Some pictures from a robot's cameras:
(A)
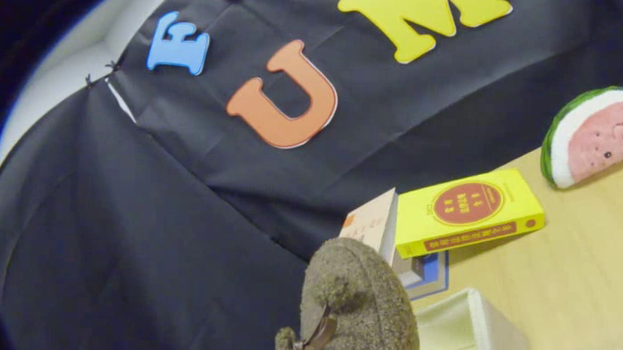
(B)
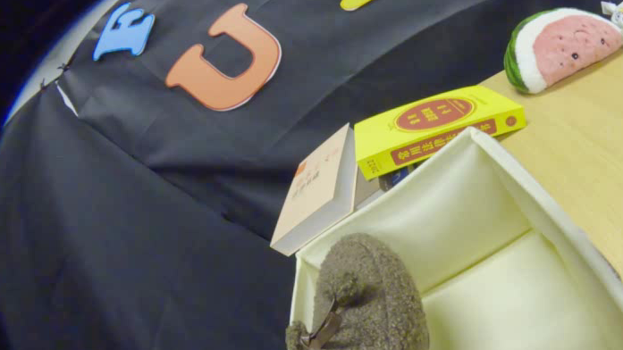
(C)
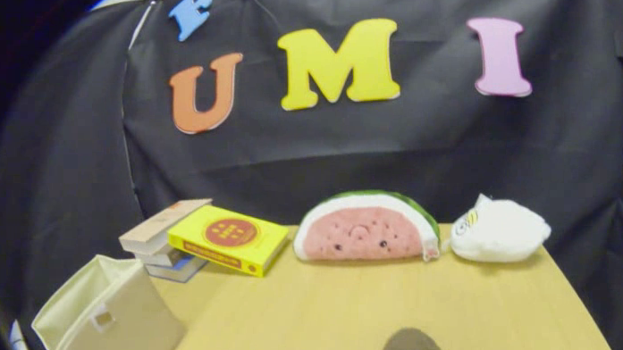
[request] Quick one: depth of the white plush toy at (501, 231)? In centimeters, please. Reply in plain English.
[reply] The white plush toy at (501, 231) sits about 42.2 cm away.
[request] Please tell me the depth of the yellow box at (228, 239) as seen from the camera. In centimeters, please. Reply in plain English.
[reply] 64.1 cm or so.
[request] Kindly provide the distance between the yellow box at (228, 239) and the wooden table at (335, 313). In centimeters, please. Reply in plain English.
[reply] Best guess: 33.9 cm.
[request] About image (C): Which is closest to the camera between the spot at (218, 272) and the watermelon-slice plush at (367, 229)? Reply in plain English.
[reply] That's the watermelon-slice plush at (367, 229).
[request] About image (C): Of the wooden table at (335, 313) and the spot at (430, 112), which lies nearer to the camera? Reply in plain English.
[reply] The wooden table at (335, 313), by the look of it.
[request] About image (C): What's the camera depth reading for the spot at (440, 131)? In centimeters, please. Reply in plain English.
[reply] Close to 74.6 cm.
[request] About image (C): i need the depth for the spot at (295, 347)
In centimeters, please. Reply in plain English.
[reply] The camera is 33.7 cm from the spot at (295, 347).
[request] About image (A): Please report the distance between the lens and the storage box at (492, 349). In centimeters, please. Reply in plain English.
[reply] I'd say 15.2 cm.
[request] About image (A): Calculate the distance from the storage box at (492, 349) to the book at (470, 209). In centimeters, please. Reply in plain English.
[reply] Best guess: 33.5 cm.
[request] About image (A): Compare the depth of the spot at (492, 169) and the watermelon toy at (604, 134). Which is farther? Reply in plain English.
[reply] The spot at (492, 169) lies farther out.
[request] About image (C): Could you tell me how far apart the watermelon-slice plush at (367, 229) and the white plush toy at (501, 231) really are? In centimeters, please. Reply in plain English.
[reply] About 25.7 cm, straight-line.
